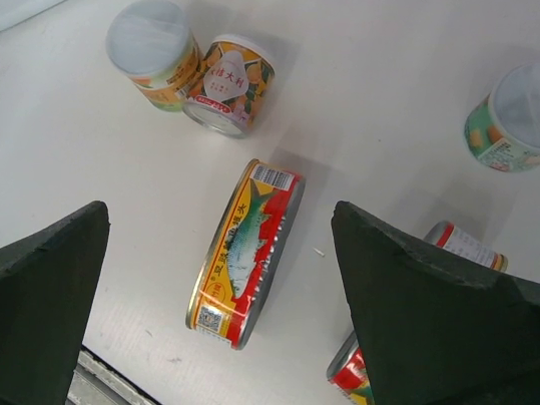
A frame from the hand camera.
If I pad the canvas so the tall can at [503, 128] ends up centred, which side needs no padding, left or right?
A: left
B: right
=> A
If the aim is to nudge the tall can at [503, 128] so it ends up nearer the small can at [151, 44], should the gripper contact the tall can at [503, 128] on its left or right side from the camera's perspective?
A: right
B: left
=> A
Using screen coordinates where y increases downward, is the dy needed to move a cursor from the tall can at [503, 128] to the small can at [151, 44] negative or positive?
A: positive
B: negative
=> B
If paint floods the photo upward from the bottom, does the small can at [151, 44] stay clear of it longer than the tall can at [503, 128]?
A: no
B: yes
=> B
